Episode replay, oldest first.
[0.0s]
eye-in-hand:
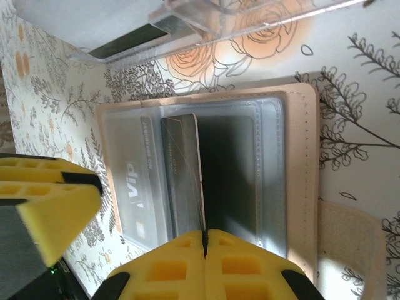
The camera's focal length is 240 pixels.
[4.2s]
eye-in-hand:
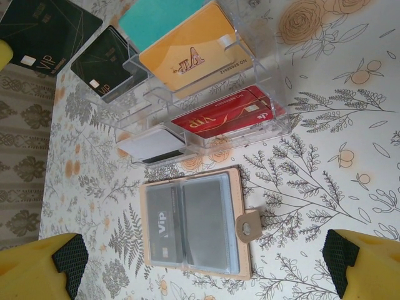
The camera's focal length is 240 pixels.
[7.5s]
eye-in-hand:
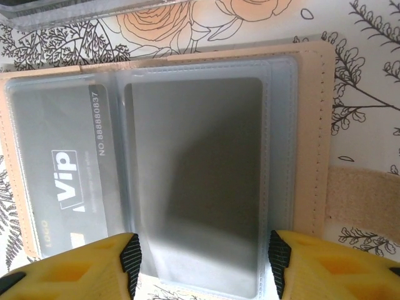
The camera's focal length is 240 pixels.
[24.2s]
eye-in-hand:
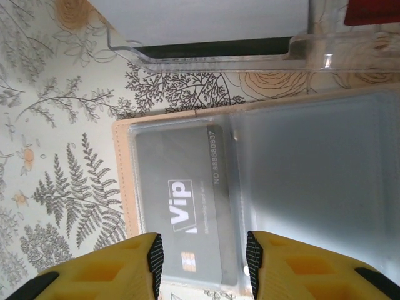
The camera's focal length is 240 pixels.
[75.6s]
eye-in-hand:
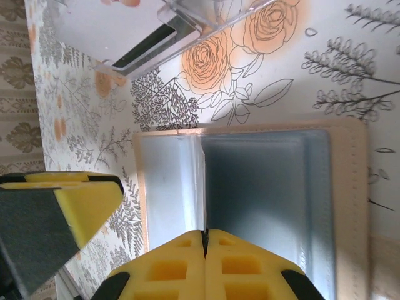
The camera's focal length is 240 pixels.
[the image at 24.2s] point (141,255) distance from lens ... 7.0 centimeters
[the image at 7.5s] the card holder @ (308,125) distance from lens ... 8.1 centimeters
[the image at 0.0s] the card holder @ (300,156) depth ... 8.4 centimeters
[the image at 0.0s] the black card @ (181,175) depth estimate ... 11.7 centimeters
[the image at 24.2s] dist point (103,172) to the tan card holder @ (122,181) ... 2.1 centimeters
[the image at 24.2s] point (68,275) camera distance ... 6.1 centimeters
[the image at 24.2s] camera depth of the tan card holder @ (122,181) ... 16.1 centimeters
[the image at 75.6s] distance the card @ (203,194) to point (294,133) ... 6.3 centimeters
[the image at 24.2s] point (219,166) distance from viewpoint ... 12.5 centimeters
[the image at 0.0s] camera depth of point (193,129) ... 10.2 centimeters
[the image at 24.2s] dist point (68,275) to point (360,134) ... 11.6 centimeters
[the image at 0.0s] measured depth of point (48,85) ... 27.6 centimeters
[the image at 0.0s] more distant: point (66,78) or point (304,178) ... point (66,78)
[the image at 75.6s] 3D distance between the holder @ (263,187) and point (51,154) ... 46.6 centimeters
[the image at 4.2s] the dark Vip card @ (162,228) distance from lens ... 29.3 centimeters
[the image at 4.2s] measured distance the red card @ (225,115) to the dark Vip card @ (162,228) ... 16.1 centimeters
